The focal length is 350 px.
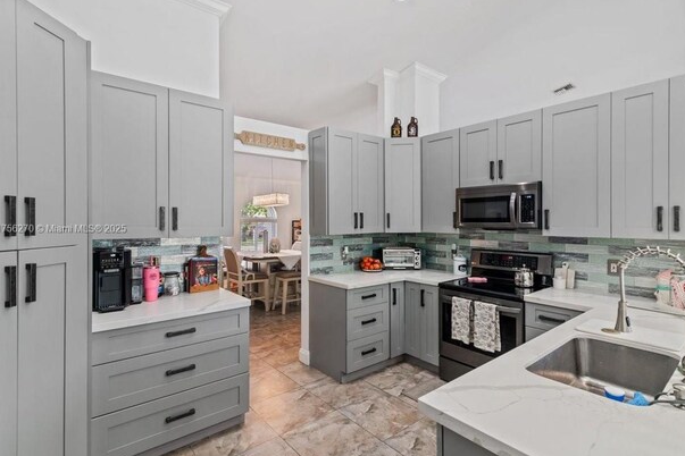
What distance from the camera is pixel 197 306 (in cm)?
226

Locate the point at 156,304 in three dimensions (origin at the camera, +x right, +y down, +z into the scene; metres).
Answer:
(-1.24, 0.51, 2.31)

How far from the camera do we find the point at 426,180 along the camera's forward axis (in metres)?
3.63

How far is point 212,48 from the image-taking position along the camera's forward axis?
2814 millimetres

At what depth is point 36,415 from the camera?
1526 millimetres

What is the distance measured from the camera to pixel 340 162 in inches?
133

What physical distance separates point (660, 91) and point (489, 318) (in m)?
1.91

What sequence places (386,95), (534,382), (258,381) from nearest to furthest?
(534,382), (258,381), (386,95)

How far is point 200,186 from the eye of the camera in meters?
2.47

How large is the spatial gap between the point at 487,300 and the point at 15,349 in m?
2.85

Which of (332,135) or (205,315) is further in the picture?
(332,135)

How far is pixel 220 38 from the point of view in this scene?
3093mm

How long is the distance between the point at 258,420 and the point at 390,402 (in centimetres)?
105

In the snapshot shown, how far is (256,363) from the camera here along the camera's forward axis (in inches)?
143

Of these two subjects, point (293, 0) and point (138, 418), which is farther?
point (293, 0)

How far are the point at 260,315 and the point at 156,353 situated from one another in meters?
3.48

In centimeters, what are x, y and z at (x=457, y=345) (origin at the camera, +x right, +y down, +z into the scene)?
(100, 103, 299)

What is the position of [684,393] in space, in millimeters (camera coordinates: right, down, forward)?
(1009, 488, 1006)

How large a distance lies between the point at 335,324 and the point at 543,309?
1.71 m

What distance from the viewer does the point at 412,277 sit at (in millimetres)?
3449

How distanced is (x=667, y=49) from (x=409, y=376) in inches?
134

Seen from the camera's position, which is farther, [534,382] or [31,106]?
[31,106]

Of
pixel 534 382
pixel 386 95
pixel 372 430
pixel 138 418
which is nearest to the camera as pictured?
pixel 534 382
